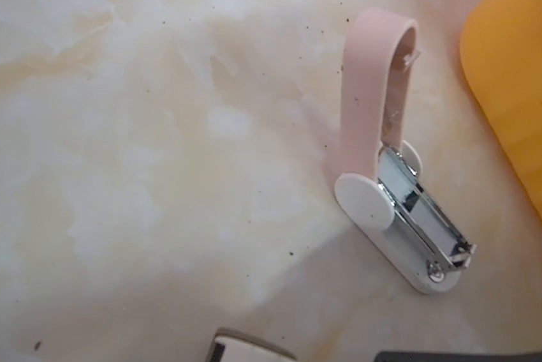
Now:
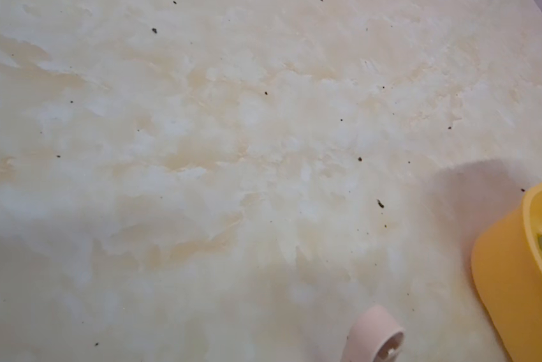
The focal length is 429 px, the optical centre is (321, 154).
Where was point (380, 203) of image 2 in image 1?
out of view
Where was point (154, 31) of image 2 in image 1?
out of view
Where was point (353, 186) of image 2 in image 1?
out of view
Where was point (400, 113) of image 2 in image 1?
out of view
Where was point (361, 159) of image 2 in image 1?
out of view
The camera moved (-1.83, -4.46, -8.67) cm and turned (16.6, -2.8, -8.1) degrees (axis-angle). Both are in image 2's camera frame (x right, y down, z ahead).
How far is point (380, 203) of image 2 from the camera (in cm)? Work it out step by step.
Same point in image 1: out of view, so can't triangulate
Depth ≈ 31.8 cm
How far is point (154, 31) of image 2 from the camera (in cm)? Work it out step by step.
Same point in image 1: out of view, so can't triangulate
Depth ≈ 29.5 cm
